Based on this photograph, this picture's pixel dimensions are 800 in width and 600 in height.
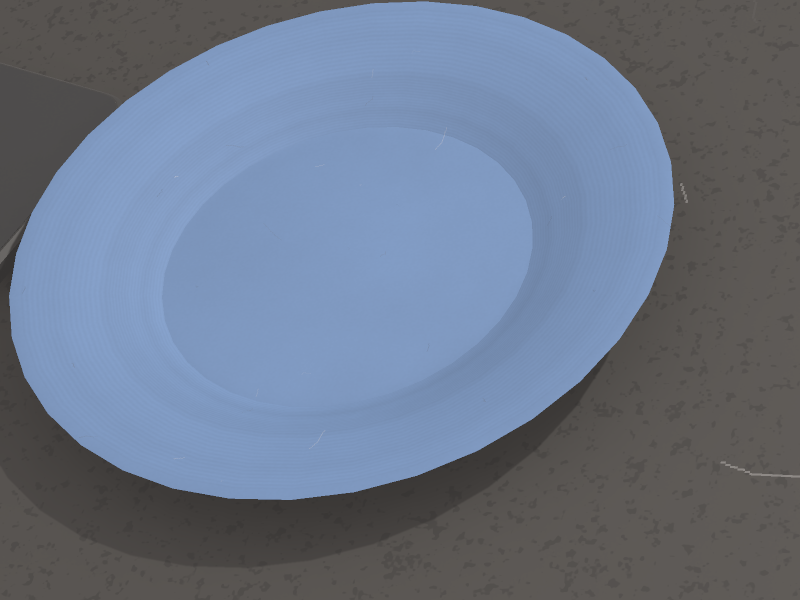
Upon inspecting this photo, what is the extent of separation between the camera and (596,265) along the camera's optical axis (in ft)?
2.121

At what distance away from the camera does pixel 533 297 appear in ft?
2.135

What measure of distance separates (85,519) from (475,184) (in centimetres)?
13.7

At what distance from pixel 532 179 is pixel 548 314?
53mm

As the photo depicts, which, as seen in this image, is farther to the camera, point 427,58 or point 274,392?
point 427,58

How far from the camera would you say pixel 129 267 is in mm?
688

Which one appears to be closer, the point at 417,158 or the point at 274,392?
the point at 274,392

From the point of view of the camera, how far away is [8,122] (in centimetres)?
73.9

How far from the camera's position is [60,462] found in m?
0.657

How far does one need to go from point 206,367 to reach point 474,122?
102 millimetres

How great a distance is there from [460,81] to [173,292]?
3.86 inches

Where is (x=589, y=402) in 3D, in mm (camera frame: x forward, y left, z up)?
(633, -46, -25)

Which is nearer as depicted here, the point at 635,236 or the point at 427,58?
the point at 635,236

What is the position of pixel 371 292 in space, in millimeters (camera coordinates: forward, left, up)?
(668, 7, 2)

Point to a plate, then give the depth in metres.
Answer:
[341,250], 0.681 metres

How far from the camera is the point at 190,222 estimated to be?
0.700 meters

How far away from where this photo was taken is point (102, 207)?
70.0 cm

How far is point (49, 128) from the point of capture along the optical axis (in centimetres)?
73.3
